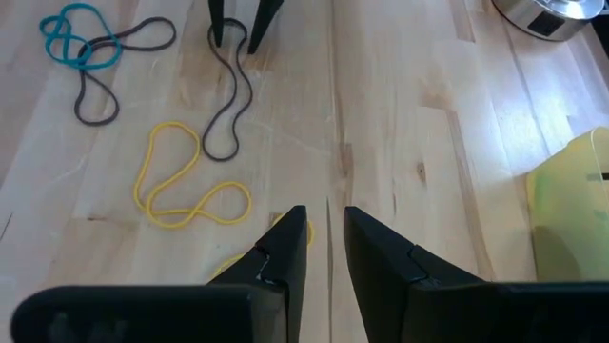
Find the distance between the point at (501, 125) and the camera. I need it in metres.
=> 0.303
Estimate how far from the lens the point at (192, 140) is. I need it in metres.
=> 0.239
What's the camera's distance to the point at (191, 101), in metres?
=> 0.251
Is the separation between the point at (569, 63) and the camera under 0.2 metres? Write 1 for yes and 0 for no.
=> 0
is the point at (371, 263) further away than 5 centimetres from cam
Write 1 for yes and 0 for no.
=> 1
